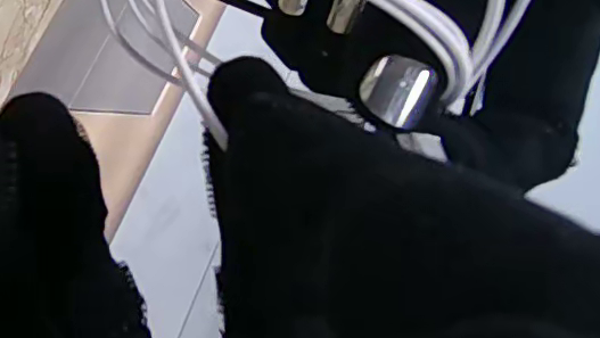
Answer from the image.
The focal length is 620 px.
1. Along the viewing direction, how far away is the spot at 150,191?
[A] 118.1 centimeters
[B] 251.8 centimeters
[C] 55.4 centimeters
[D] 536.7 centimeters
[C] 55.4 centimeters
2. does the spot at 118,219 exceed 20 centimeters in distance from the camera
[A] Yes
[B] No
[A] Yes
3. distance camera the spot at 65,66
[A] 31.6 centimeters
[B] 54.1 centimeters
[B] 54.1 centimeters
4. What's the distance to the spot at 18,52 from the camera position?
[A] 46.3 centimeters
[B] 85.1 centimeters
[A] 46.3 centimeters
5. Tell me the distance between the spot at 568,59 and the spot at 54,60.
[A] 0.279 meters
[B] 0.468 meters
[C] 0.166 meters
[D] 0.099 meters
[B] 0.468 meters
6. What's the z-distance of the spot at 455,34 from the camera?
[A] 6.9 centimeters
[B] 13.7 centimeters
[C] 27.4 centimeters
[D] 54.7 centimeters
[B] 13.7 centimeters
